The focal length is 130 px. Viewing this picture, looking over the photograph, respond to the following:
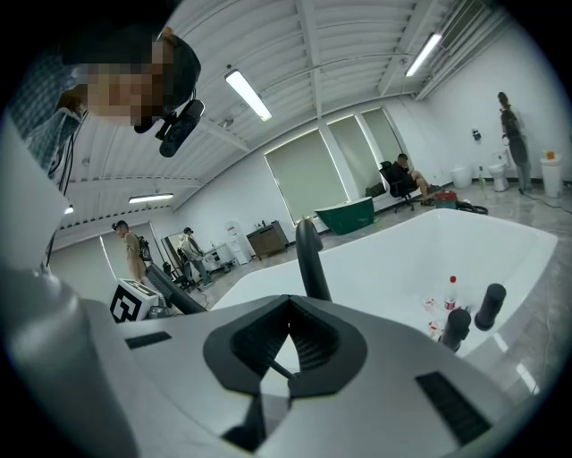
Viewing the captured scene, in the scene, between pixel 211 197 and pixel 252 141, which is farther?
pixel 211 197

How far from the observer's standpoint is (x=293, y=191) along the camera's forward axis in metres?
3.44

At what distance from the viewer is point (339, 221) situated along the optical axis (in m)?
2.66

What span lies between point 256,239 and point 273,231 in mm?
488

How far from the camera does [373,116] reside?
251.7cm

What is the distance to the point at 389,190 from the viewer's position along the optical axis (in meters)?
2.76

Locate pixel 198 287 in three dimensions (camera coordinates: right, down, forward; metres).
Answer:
(-2.451, 1.630, 3.118)

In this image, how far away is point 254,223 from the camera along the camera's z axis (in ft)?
12.27

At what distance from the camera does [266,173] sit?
134.28 inches

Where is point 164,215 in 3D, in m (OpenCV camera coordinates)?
(-4.355, -0.462, 3.713)

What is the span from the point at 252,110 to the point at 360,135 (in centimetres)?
262.6

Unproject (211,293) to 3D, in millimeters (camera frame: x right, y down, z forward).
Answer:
(-1625, 1390, 2456)

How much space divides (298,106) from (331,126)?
1.02m

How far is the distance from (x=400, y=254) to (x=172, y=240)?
213.80 inches

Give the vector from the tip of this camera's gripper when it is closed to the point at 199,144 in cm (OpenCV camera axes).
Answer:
(-184.4, -181.1, 214.0)

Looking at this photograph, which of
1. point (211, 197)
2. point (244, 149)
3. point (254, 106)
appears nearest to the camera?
point (254, 106)

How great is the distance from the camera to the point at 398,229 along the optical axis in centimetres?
66.5

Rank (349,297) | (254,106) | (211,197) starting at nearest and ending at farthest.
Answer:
(349,297)
(254,106)
(211,197)

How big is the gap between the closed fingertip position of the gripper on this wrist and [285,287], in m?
0.85

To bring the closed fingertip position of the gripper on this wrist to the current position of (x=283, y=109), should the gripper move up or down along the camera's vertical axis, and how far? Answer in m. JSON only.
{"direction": "up", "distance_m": 2.571}

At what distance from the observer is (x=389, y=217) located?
2401 millimetres

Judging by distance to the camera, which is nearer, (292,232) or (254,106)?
(254,106)

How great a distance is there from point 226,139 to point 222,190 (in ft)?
5.62

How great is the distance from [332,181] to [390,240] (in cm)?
285.7

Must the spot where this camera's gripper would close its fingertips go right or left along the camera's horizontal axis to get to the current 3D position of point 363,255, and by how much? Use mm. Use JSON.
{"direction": "right", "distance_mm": 458}

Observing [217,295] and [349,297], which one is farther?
[217,295]

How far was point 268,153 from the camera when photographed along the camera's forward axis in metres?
3.34
